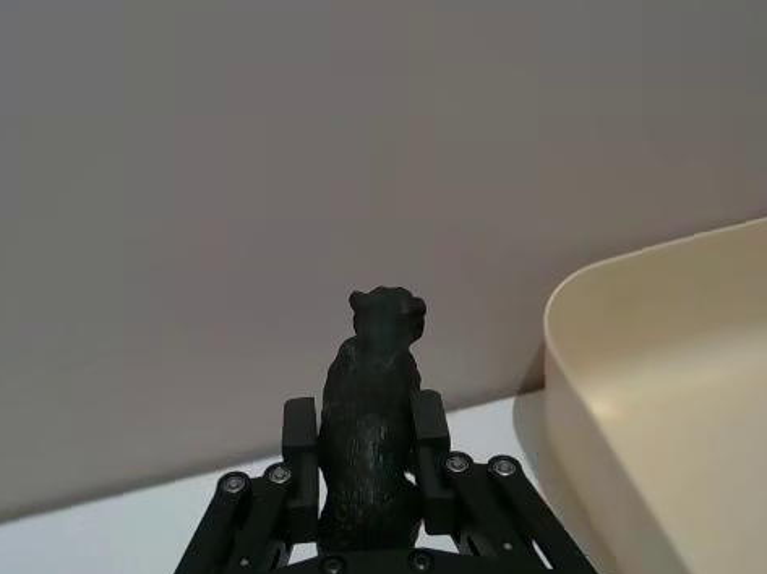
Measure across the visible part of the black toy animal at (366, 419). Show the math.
Real size ≈ 2.3 cm
Edge pixels: (322, 419), (412, 421)
Apparent size = √((412 − 322)² + (421 − 419)²) = 90 px
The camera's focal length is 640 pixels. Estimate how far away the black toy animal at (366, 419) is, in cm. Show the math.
Depth = focal length × real size ÷ apparent size = 640 × 2.3 ÷ 90 = 16.4 cm
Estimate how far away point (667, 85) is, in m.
0.262
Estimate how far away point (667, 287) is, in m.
0.317
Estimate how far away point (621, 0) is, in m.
0.237
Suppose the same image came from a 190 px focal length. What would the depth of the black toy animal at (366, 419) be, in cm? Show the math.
Depth = focal length × real size ÷ apparent size = 190 × 2.3 ÷ 90 = 4.9 cm
